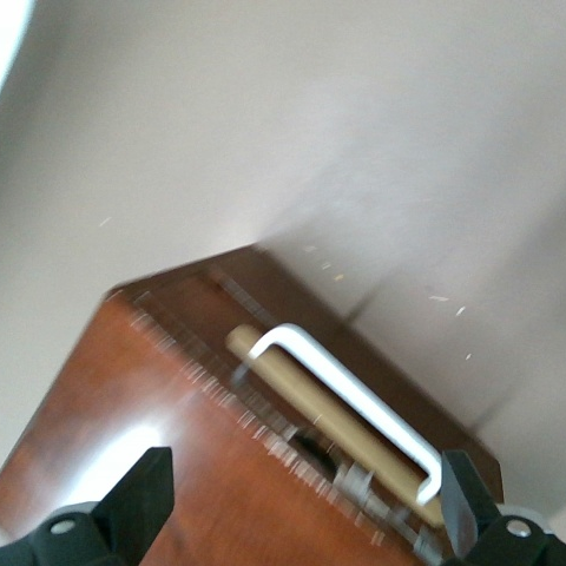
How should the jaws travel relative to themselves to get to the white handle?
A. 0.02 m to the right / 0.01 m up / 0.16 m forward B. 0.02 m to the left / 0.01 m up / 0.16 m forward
B.
